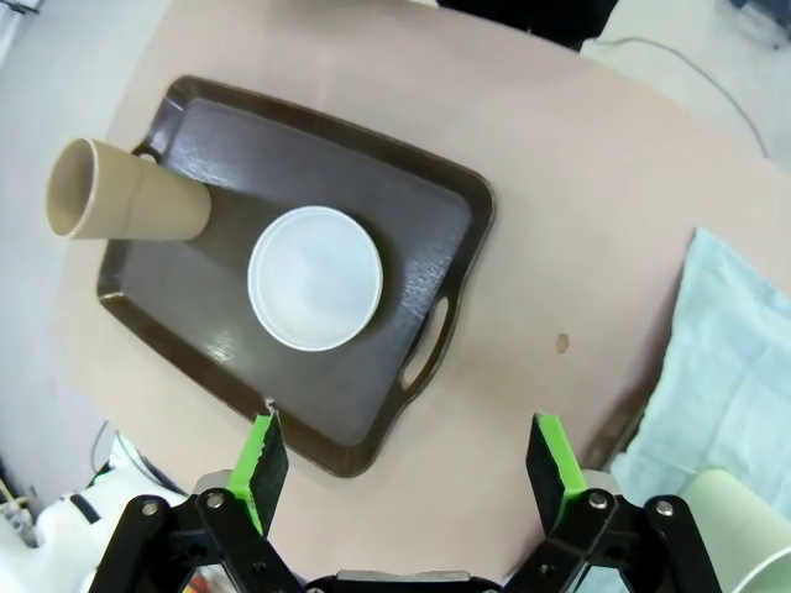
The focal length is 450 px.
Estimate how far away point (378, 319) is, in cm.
38.9
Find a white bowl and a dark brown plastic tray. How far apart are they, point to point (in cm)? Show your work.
White bowl: pixel (314, 271), depth ≈ 38.2 cm
Dark brown plastic tray: pixel (270, 157), depth ≈ 41.4 cm
Gap in the image plane ≈ 12.9 cm
Depth gap = 41.4 - 38.2 = 3.2 cm
Distance = sqrt(gap in the image plane^2 + depth gap^2) = sqrt(12.9^2 + 3.2^2) = 13.3 cm
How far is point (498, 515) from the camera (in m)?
0.371
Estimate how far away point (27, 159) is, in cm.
179.1
